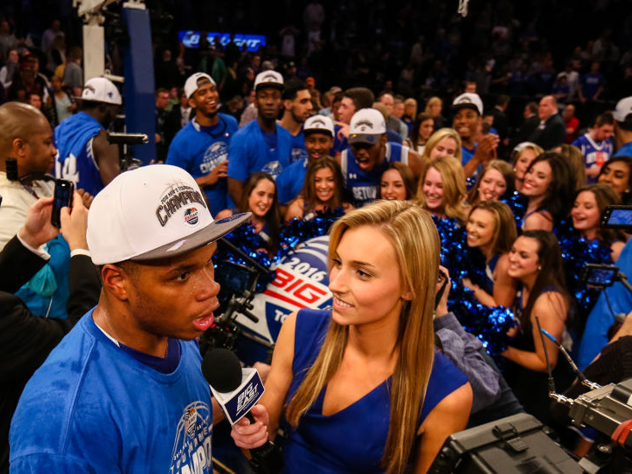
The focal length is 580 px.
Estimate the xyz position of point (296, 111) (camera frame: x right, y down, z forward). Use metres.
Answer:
(-0.19, -1.14, 5.33)

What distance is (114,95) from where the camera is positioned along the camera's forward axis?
4.34 meters

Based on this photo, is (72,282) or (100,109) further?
(100,109)

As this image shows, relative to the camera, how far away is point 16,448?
41.3 inches

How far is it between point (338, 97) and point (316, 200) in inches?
135

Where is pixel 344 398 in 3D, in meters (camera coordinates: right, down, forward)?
(0.08, 0.48, 1.76)

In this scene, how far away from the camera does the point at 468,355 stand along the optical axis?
2208mm

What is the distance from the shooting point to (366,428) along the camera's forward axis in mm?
1707

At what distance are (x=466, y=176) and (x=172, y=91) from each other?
6.99m

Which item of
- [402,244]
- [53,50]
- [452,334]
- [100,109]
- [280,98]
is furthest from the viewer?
[53,50]

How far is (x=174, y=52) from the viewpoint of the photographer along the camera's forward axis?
45.7ft

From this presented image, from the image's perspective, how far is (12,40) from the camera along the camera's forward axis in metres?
11.5

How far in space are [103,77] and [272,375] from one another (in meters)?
3.43

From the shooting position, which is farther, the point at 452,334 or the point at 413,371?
the point at 452,334

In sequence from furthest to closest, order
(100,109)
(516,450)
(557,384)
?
(100,109) > (557,384) > (516,450)

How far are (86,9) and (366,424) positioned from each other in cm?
461

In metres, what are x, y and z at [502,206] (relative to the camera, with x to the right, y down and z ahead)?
(1.13, -0.19, 3.76)

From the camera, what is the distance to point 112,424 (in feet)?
3.68

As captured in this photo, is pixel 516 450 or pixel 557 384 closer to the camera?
pixel 516 450

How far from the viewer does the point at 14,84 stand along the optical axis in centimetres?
973

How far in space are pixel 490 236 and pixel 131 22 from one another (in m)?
3.25

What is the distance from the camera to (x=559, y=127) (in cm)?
855

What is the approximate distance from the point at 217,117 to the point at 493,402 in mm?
3791
